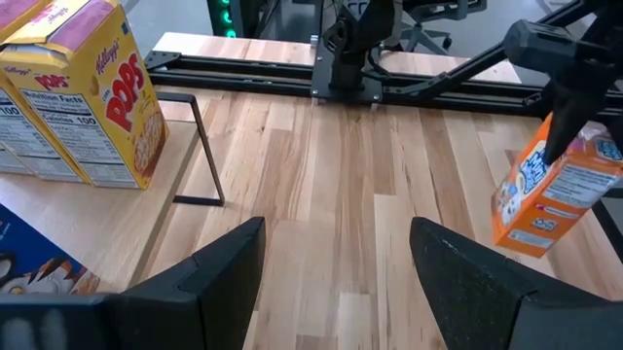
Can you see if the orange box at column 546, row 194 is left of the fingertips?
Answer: No.
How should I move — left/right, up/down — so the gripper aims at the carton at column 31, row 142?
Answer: Left 20.9 centimeters, up 0.4 centimeters.
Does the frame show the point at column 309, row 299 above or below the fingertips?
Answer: Below.
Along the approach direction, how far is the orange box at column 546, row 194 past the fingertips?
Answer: 14.6 centimeters.
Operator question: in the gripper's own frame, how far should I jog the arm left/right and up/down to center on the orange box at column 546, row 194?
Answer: Right 18.5 centimeters, down 4.8 centimeters.
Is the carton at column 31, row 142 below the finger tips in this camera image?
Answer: No.
